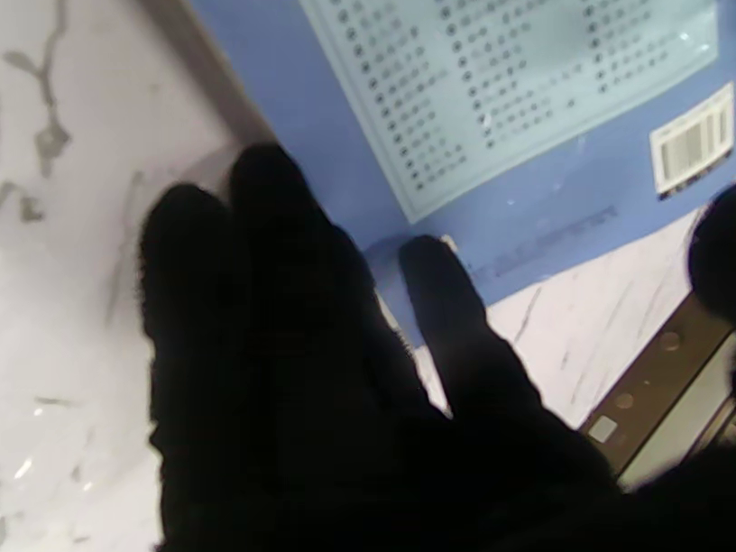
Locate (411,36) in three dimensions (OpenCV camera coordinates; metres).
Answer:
(0.010, -0.054, 0.110)

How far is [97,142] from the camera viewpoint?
98 millimetres

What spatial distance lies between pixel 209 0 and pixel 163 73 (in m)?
0.017

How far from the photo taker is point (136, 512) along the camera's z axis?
0.140m

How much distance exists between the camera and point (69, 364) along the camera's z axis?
0.111m

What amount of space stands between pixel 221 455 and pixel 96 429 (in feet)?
0.241

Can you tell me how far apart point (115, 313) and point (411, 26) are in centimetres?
9.2

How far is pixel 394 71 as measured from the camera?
112 millimetres

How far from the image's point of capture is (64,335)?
109mm

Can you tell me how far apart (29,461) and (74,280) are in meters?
0.044

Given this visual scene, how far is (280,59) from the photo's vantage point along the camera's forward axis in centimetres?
10.2

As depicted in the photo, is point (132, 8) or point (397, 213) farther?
point (397, 213)

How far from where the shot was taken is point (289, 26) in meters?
0.101

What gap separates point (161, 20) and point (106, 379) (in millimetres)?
79

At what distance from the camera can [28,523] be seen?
12.1 cm

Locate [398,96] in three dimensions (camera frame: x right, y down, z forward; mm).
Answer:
(7, -42, 115)

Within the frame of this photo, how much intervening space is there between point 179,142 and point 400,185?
0.172 ft

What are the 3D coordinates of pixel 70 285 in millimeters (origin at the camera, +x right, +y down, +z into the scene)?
(-61, 2, 105)

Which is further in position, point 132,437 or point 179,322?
point 132,437

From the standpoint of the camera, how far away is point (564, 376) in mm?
318
